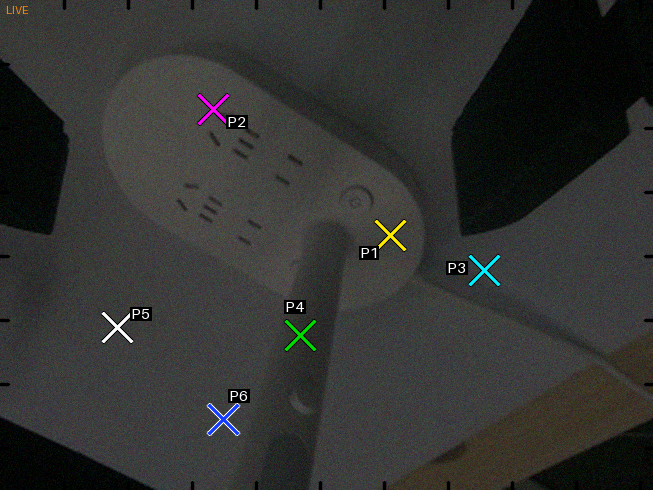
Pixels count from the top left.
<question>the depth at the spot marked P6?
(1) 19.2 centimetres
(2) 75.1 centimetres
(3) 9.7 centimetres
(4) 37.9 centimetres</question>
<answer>(4)</answer>
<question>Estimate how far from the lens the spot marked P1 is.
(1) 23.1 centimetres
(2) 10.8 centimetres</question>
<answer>(1)</answer>
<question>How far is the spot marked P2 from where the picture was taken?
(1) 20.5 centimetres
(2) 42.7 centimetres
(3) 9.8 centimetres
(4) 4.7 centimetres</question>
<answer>(1)</answer>
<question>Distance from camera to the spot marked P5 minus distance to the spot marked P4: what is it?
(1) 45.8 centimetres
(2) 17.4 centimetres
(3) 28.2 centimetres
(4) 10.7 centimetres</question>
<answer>(2)</answer>
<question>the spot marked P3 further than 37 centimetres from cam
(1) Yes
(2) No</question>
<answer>(2)</answer>
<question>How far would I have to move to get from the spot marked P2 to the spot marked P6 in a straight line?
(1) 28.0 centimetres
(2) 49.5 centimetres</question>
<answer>(1)</answer>
